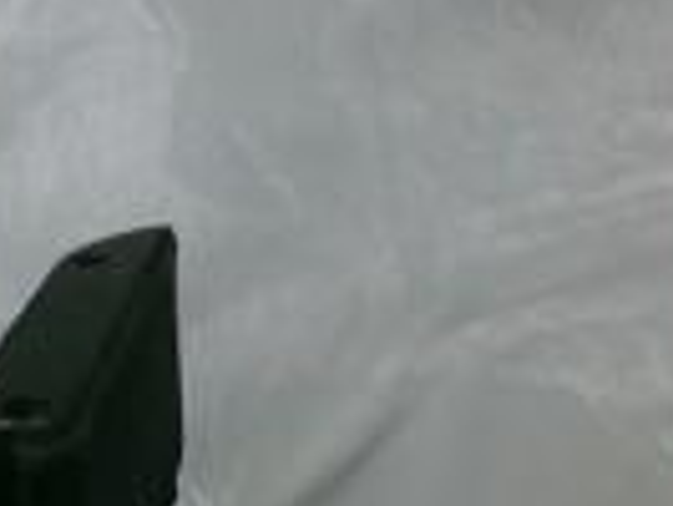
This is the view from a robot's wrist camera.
<question>the depth at the spot at (209, 83)? (in centimeters) A rough figure will do.</question>
<answer>Roughly 25 centimeters from the viewpoint.</answer>
<question>Of the bag at (594, 7) and the spot at (468, 336), which is a longer way from the camera?</question>
<answer>The more distant is the bag at (594, 7).</answer>
<question>Next: the spot at (559, 366) or the spot at (37, 108), which is closer to the camera?</question>
<answer>Should be the spot at (559, 366).</answer>
